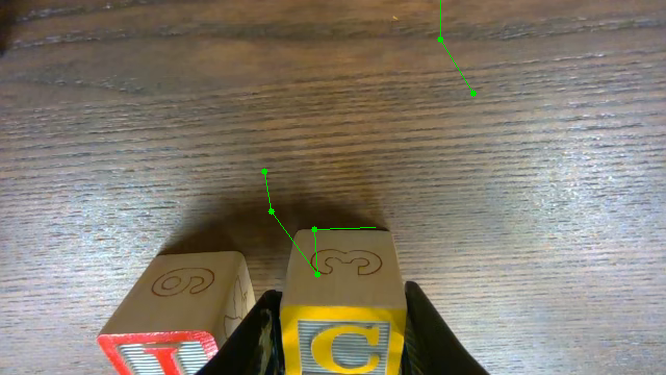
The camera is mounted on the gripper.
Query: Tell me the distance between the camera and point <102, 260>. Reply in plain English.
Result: The camera sees point <102, 260> at a depth of 111 mm.
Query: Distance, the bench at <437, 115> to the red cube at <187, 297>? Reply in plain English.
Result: A string stretched from the bench at <437, 115> to the red cube at <187, 297> would measure 81 mm.
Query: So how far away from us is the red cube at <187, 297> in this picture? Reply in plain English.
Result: The red cube at <187, 297> is at a depth of 91 mm.
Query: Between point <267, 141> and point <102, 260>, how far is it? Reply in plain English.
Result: The distance separating point <102, 260> and point <267, 141> is roughly 72 mm.
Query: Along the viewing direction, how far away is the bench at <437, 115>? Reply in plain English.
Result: The image puts the bench at <437, 115> at a depth of 85 mm.
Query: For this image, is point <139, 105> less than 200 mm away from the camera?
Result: yes
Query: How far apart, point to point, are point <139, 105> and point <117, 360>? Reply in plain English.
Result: distance from point <139, 105> to point <117, 360> is roughly 66 mm
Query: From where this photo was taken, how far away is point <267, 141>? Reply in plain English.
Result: Seen from the camera, point <267, 141> lies at a depth of 90 mm.
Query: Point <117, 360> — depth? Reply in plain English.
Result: From the lens, point <117, 360> is about 87 mm away.
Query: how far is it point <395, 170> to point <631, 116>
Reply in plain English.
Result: distance from point <395, 170> to point <631, 116> is roughly 60 mm
